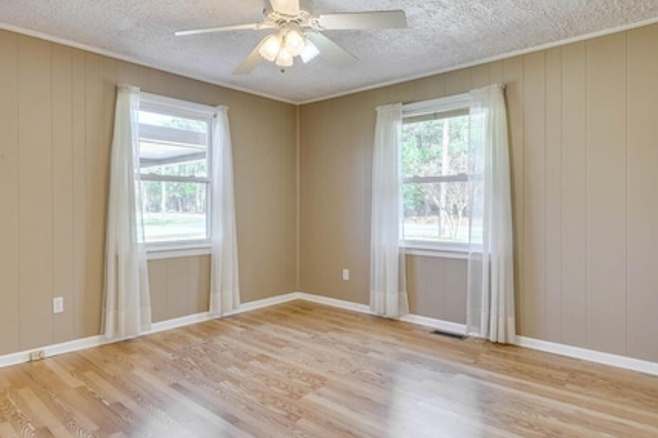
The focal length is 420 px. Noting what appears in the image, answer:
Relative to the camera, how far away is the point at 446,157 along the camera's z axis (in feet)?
14.5

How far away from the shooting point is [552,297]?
386 centimetres

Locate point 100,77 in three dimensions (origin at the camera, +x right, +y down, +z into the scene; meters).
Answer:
(-2.02, -1.25, 3.46)

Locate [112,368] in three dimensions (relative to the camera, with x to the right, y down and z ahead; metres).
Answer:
(-1.63, 1.12, 2.99)

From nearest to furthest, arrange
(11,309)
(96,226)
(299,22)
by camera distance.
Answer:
(299,22), (11,309), (96,226)

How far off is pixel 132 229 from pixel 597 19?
395 cm

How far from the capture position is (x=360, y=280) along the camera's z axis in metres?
5.04

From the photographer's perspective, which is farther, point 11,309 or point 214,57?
point 214,57

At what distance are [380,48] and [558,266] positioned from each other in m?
2.34

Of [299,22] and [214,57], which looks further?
[214,57]

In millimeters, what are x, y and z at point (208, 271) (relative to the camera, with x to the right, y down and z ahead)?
(-1314, 560, 4418)

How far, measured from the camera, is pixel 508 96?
4040 millimetres

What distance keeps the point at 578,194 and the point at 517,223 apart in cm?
50

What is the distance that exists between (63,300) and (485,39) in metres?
4.06

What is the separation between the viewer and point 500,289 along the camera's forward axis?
3.94m

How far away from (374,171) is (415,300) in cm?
142

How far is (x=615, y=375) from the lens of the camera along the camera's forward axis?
338cm

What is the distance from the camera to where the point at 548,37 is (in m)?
3.66

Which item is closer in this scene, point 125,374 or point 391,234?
point 125,374

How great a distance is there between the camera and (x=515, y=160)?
402 cm

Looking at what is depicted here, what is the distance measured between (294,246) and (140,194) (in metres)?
2.32

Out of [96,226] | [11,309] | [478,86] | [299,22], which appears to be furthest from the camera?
[478,86]

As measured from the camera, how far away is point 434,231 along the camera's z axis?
4.54 meters
